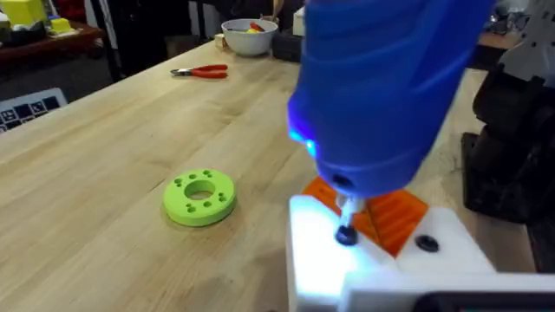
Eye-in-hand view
Tell me the distance from the viewpoint to the green disc near 195,211.
~36.5 cm

is the green disc near 195,211 thinner than 3 cm across
(yes/no)
No

Checking: how far is the white bowl near 249,44 from my camera right now?
~81.9 cm

